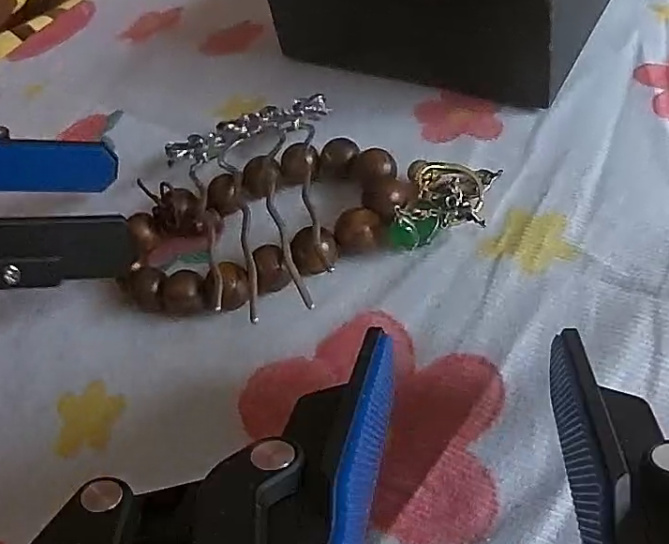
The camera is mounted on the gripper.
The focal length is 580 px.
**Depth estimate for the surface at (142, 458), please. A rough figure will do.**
15 cm.

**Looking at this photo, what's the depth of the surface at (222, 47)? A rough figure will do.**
28 cm.

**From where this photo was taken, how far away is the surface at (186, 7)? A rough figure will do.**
33 cm.

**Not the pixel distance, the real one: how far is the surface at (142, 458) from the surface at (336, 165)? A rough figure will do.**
11 cm.

